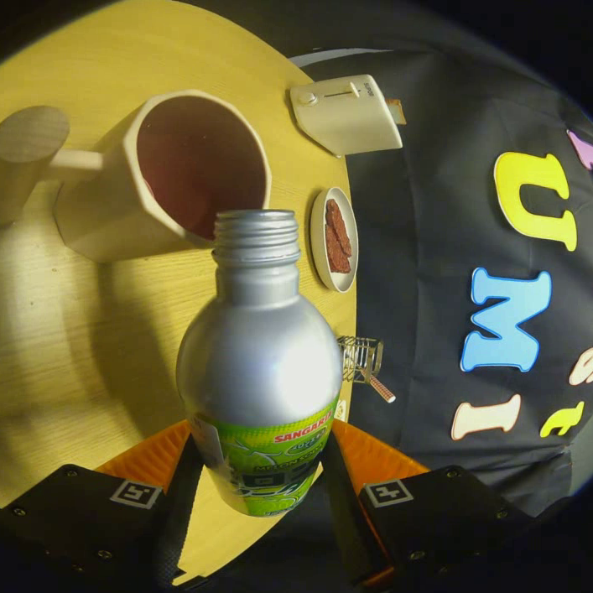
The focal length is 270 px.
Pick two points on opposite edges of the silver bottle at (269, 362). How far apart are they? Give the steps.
Actual span ≈ 5.6 cm
Edge pixels: (178, 362), (341, 362)
Apparent span = 341 - 178 = 163 px
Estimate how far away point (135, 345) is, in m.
0.181
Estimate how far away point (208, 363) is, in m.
0.081
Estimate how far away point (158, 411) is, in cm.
19.5
